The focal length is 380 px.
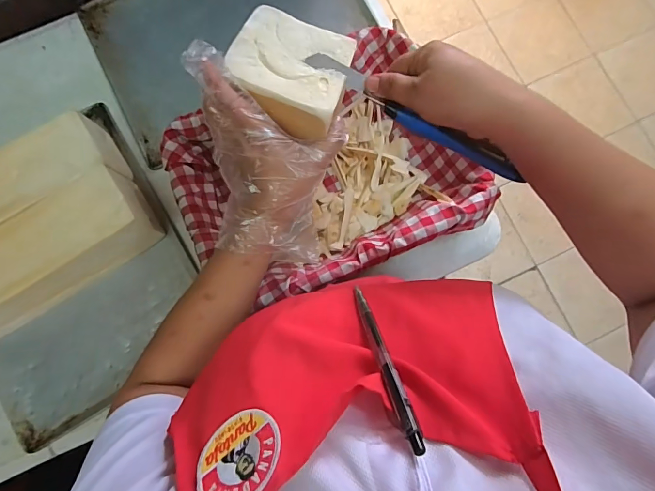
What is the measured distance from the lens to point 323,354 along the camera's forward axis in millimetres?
252

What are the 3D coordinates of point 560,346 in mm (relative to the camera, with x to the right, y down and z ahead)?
(140, 61, 232)

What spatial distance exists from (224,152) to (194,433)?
0.789 feet

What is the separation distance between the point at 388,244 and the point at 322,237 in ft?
0.41

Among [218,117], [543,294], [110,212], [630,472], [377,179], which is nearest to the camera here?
[630,472]

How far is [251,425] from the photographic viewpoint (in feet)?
0.71

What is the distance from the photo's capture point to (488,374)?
0.754ft

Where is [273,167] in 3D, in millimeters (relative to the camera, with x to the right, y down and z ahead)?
(-49, -72, 353)

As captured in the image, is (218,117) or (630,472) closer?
(630,472)

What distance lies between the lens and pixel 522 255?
1.35 metres

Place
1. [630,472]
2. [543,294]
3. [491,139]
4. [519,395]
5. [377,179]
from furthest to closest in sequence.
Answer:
[543,294]
[377,179]
[491,139]
[519,395]
[630,472]

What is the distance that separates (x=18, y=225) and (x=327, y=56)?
0.48 m

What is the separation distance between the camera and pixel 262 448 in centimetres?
20.4

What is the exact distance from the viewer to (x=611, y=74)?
1387 millimetres

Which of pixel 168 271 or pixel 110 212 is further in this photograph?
pixel 168 271

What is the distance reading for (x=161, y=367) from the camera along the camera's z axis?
1.120 ft

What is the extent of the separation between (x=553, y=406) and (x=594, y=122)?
1.51 meters

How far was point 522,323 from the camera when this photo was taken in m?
0.26

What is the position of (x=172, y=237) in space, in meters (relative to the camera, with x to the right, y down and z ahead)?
(-0.246, -0.013, 0.610)

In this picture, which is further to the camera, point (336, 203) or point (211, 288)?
point (336, 203)

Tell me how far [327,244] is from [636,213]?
15.19 inches

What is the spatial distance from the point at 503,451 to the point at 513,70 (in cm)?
154.4

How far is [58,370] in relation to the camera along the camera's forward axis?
569 millimetres
